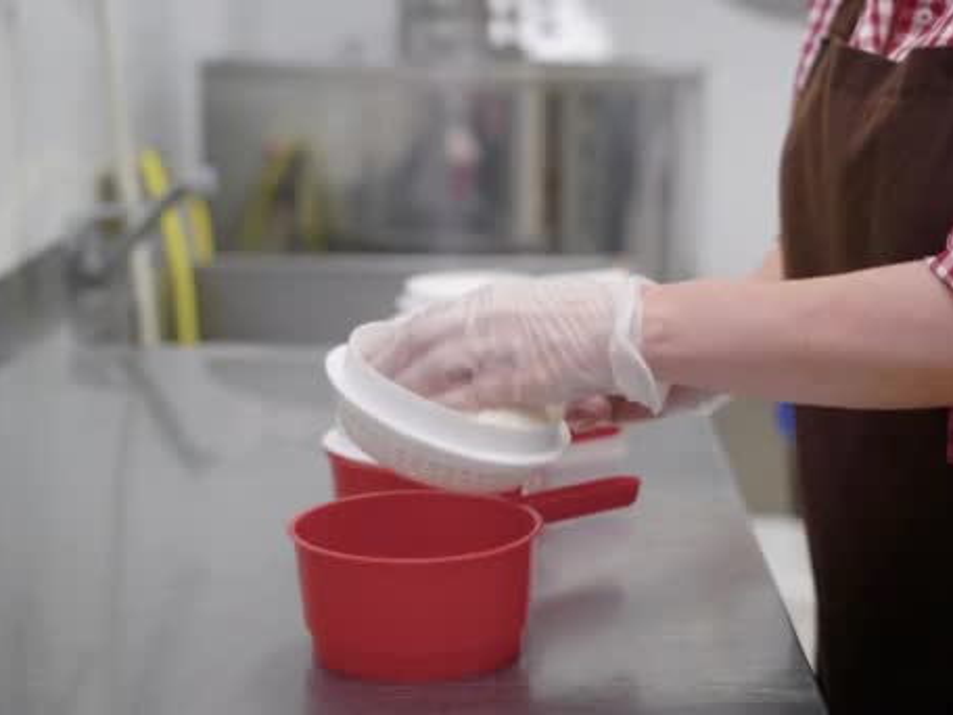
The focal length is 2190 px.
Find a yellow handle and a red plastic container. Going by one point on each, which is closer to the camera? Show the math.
Yellow handle: pixel (174, 251), depth ≈ 251.7 cm
Red plastic container: pixel (427, 578), depth ≈ 137.0 cm
Compare the depths: 137.0 < 251.7
Closer: red plastic container
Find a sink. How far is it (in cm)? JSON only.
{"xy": [327, 291], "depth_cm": 257.9}
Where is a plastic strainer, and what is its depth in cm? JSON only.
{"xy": [433, 431], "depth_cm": 139.8}
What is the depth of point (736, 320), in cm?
140.3
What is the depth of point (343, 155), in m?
2.920
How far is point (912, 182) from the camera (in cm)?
155.6
